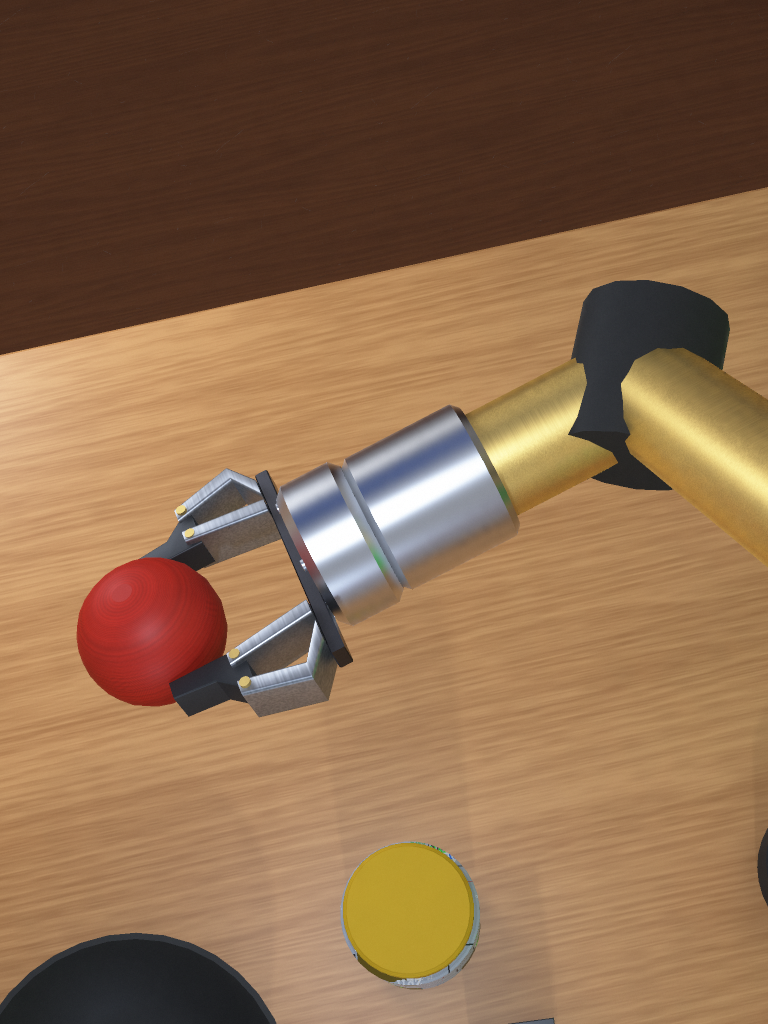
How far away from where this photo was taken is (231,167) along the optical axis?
201.4 cm

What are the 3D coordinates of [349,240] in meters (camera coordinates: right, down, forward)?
(-0.043, -0.338, 1.971)

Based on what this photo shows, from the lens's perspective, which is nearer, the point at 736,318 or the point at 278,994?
the point at 278,994

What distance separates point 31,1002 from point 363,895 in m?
0.186

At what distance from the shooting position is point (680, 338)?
62.1 centimetres

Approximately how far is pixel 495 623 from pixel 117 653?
0.303 metres

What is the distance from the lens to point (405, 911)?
733 mm

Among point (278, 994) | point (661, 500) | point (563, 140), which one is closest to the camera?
point (278, 994)

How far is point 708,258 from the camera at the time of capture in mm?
933

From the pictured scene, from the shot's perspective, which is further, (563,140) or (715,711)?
(563,140)

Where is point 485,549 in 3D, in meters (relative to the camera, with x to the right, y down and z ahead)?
(0.041, 0.015, 0.639)

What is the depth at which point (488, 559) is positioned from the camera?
88.3cm

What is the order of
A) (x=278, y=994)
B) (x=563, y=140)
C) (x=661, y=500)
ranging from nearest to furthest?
1. (x=278, y=994)
2. (x=661, y=500)
3. (x=563, y=140)

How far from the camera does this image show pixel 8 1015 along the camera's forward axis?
77.9cm

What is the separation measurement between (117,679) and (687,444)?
0.238 metres

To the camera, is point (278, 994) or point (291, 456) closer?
point (278, 994)

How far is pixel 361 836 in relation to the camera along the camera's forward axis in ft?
2.754

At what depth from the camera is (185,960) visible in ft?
2.592

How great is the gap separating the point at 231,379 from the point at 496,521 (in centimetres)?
34.0

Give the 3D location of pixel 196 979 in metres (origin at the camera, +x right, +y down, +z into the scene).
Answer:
(-0.094, 0.235, 0.797)

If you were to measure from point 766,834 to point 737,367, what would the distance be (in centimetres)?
26.7

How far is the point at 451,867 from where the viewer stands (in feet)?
2.421

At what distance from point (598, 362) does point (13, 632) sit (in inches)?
16.23
